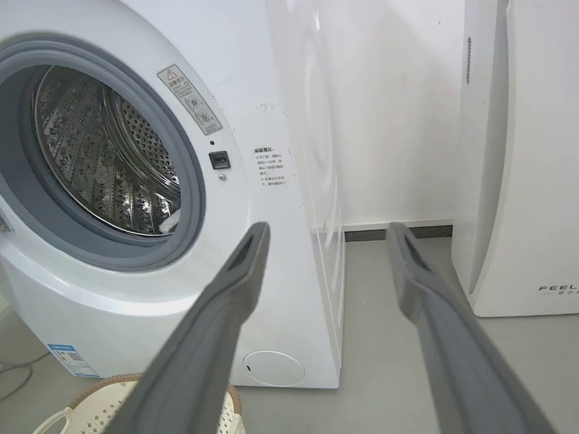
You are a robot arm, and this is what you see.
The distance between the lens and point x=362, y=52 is 69.2 centimeters.
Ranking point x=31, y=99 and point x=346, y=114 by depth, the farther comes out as point x=346, y=114.
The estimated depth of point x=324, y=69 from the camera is 67.1 centimeters.
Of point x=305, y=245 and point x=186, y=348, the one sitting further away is point x=305, y=245.
